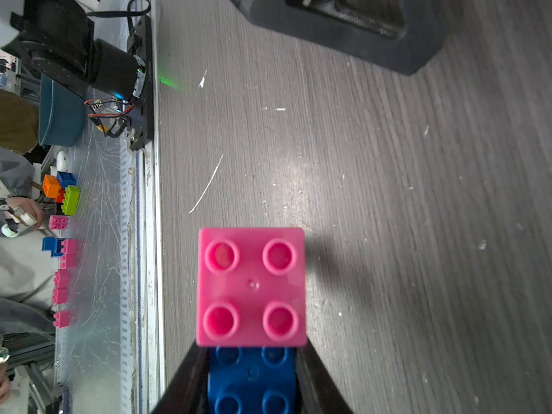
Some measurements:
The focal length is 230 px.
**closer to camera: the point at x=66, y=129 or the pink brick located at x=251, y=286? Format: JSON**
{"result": "pink brick located at x=251, y=286"}

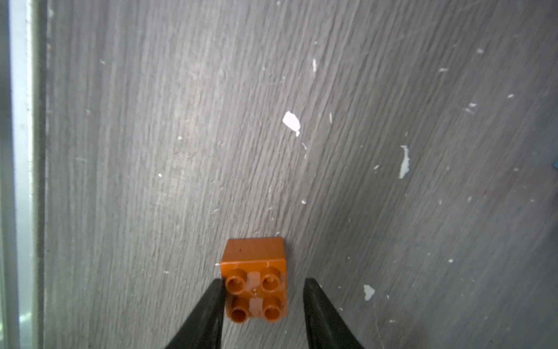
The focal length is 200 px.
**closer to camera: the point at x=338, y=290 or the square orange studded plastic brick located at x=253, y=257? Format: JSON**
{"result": "square orange studded plastic brick located at x=253, y=257"}

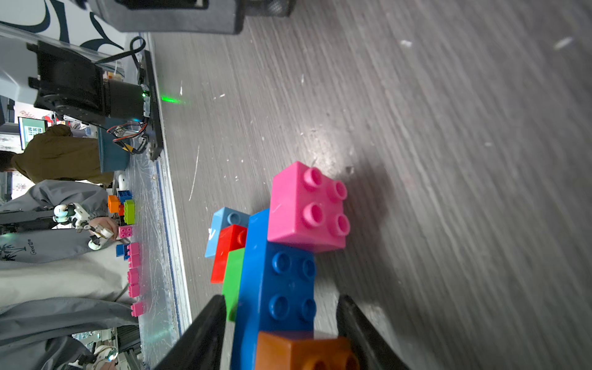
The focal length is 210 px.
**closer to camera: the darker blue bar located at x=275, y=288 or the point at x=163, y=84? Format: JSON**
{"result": "darker blue bar located at x=275, y=288"}

